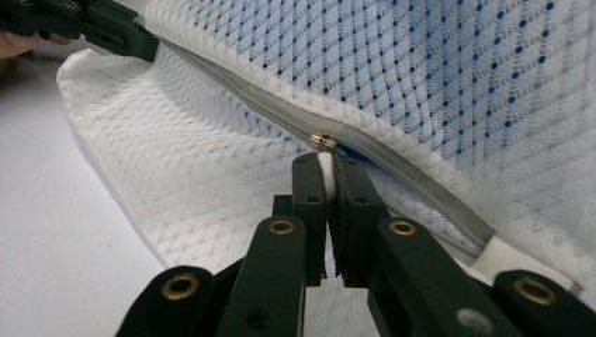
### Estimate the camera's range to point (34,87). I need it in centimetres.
21.4 centimeters

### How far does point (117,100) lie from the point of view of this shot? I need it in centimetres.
18.8 centimeters

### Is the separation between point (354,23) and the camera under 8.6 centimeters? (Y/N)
N

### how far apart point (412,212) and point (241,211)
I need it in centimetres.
6.8 centimeters

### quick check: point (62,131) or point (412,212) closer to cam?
Point (412,212)

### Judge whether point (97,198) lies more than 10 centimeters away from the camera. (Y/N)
Y

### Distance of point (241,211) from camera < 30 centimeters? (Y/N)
Y

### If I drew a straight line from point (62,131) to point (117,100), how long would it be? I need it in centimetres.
4.0 centimeters

